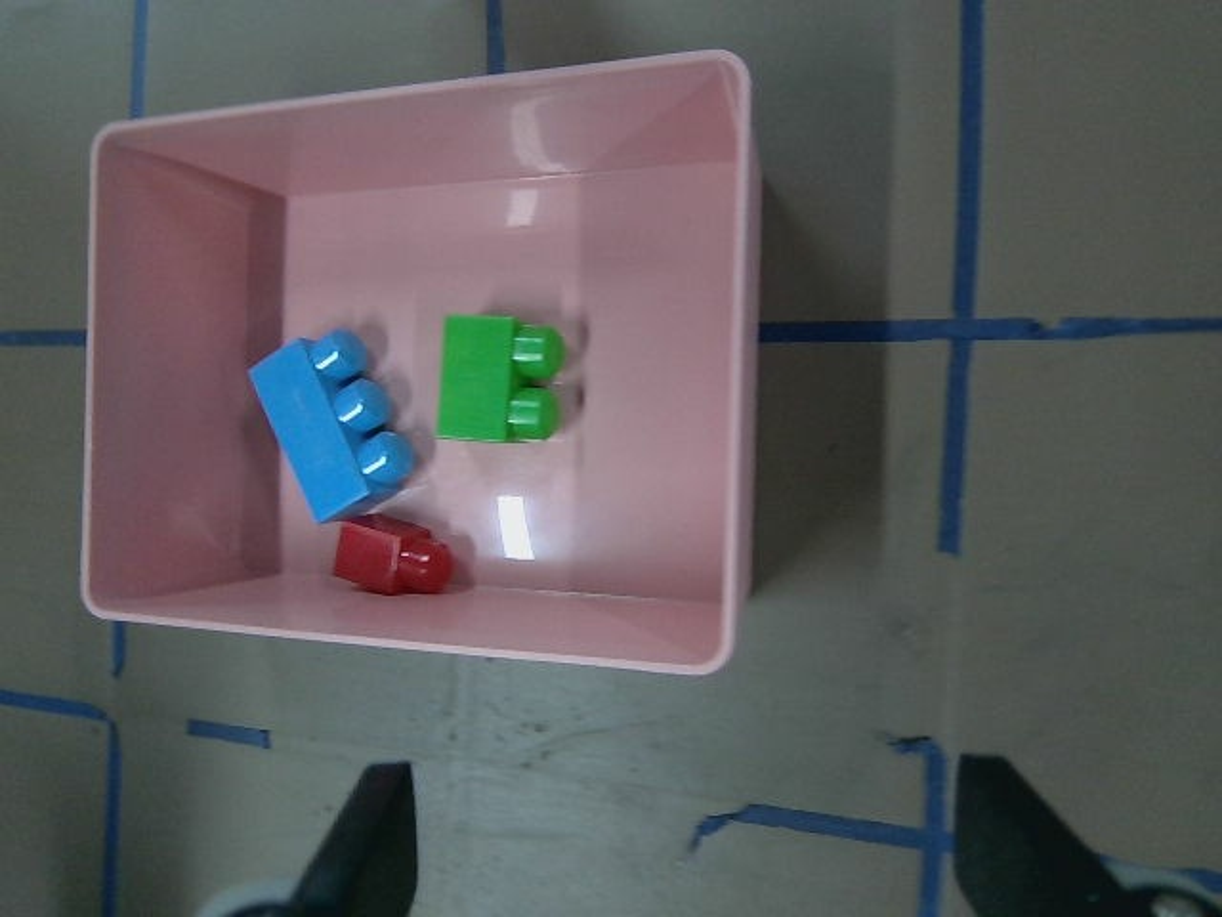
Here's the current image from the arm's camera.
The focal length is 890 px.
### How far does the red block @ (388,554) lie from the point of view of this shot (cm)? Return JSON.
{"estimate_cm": 46.4}

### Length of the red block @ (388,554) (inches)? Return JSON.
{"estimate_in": 2.4}

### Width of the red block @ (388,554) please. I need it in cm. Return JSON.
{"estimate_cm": 3.9}

